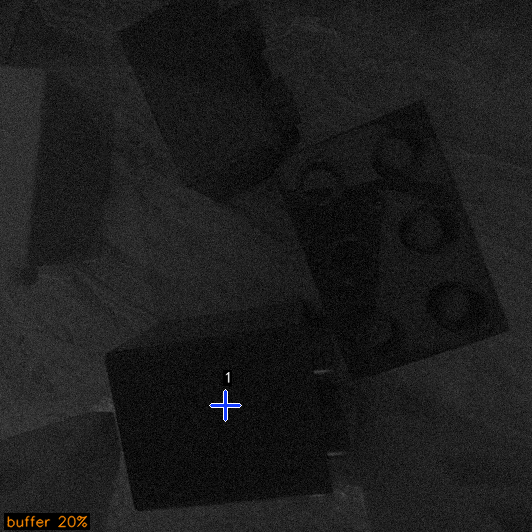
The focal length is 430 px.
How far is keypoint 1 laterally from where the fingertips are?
0.2 cm to the left

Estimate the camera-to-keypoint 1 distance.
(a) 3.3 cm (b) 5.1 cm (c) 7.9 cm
c

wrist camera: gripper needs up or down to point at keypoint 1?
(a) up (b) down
a

